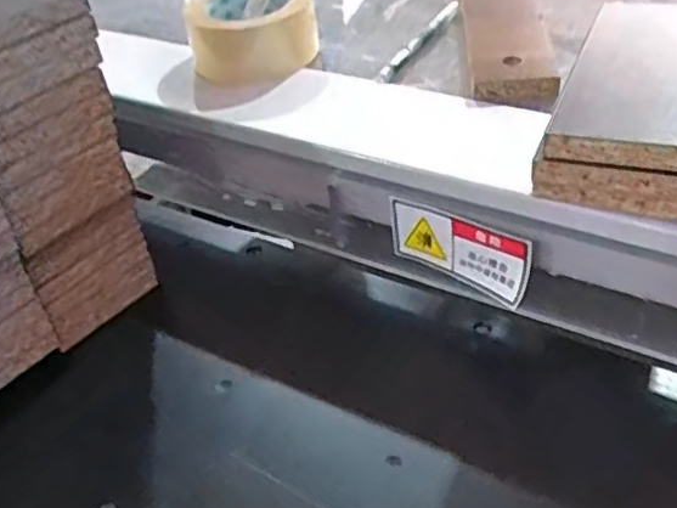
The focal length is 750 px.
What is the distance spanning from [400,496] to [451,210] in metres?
0.177

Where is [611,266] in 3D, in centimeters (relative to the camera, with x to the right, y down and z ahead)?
(16.2, 0.8, 43.7)

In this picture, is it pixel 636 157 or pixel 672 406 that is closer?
pixel 636 157

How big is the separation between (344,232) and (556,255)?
6.68 inches

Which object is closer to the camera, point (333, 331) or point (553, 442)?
point (553, 442)

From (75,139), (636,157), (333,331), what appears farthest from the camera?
(333,331)

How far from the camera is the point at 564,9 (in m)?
0.635

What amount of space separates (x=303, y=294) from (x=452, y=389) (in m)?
0.140

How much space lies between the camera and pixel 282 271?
1.950 feet

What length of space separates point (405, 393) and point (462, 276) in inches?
4.02

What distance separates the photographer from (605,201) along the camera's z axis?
16.48 inches

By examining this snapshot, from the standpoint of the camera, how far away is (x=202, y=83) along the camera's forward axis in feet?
2.086

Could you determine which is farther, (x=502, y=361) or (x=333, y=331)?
(x=333, y=331)

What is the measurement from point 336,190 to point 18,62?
21.9cm

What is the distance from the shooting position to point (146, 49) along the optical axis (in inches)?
23.10

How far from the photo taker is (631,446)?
0.459m

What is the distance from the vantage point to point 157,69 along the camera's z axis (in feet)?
2.014

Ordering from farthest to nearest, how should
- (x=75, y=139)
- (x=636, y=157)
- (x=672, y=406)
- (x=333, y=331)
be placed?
1. (x=333, y=331)
2. (x=75, y=139)
3. (x=672, y=406)
4. (x=636, y=157)

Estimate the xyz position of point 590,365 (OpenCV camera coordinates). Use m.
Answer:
(0.162, 0.072, 0.477)

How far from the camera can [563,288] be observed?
459mm

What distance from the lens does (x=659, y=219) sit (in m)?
0.414

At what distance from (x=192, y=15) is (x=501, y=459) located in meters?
0.453

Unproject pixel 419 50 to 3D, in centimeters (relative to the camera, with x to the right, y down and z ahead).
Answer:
(6.9, -17.1, 62.6)
